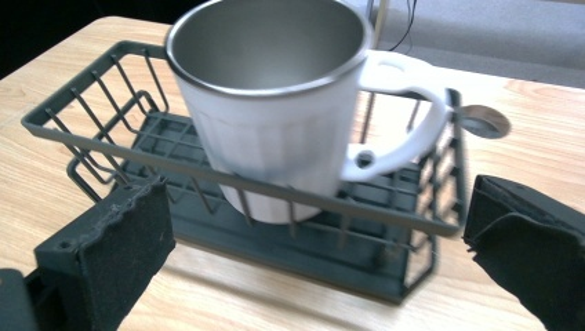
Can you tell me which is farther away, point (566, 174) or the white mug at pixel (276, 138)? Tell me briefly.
Probably point (566, 174).

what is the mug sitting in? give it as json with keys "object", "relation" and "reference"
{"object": "mug", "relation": "in", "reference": "dark wire basket"}

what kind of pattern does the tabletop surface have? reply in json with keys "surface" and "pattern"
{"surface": "tabletop", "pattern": "light wood grain"}

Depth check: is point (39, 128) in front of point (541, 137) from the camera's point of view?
yes

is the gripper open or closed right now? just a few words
it's open

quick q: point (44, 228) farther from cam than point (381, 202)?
yes

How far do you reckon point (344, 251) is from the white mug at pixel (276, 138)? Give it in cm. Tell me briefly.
Close to 11.5 centimetres.

